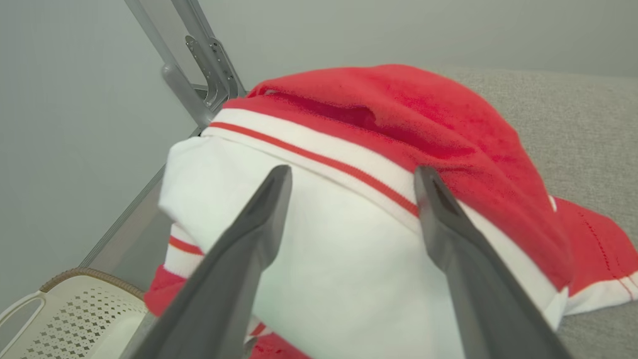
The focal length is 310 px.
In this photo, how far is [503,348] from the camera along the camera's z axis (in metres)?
0.057

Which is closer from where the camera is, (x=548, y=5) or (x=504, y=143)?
(x=504, y=143)

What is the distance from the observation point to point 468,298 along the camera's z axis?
2.65 inches

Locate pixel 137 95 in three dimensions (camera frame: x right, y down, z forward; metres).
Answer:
(-0.341, -0.160, 0.593)

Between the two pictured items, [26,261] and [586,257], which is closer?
[586,257]

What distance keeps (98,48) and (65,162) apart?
7.60 inches

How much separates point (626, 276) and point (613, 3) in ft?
1.553

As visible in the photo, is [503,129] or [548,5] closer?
[503,129]

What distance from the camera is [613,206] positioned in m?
0.147

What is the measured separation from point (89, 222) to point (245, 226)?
616 millimetres

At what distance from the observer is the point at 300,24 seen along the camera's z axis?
0.561 meters

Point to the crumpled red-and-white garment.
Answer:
(350, 245)

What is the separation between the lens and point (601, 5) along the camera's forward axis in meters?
0.374

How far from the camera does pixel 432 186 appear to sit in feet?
0.310

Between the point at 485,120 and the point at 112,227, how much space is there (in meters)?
0.674

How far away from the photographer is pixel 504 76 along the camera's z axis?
0.774 ft

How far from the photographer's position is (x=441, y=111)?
0.379ft

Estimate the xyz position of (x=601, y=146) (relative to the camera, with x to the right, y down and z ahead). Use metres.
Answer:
(0.172, -0.020, 0.168)
